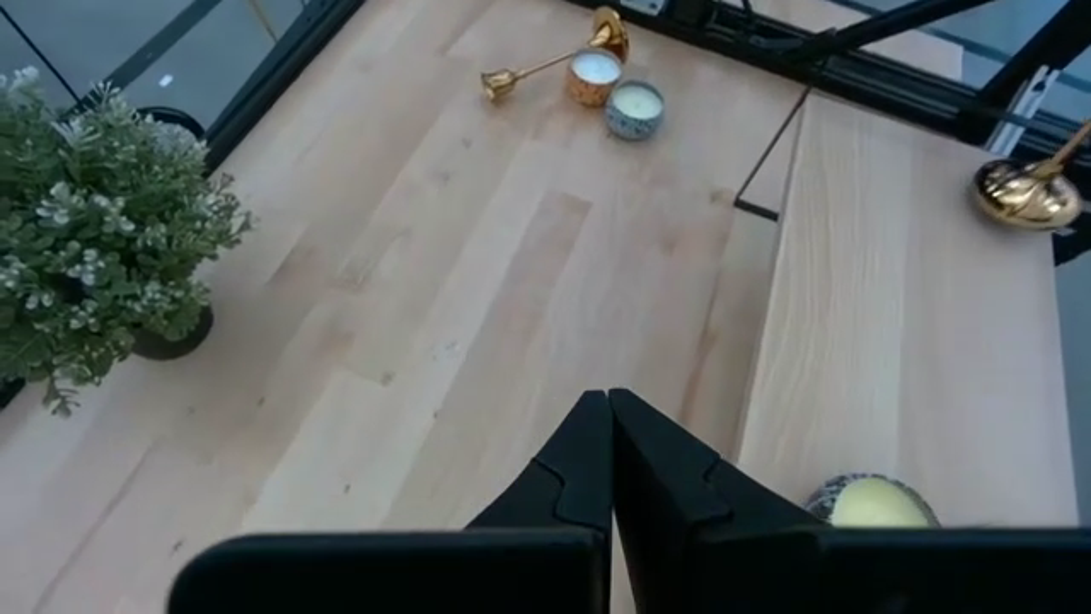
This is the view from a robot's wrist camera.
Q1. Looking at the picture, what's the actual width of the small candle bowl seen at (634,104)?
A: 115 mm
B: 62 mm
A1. B

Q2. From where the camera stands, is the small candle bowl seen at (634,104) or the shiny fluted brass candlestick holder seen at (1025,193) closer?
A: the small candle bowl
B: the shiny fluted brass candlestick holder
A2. B

